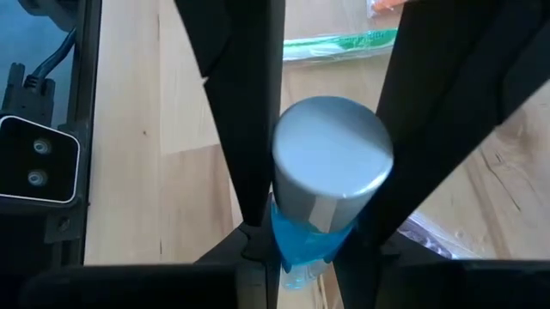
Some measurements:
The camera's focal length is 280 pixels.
1. depth of the spot at pixel (94, 215)
about 17.3 centimetres
2. Which of the two, the spot at pixel (78, 214) or the spot at pixel (375, 253), is further from the camera?
the spot at pixel (78, 214)
3. the depth at the spot at pixel (173, 245)?
about 15.9 centimetres
4. Can you measure the spot at pixel (173, 245) to the spot at pixel (78, 214)?
about 6.7 centimetres
5. So how far away from us is the spot at pixel (65, 147) in this picture?
about 16.6 centimetres
6. Let me know the depth of the spot at pixel (119, 160).
about 18.1 centimetres
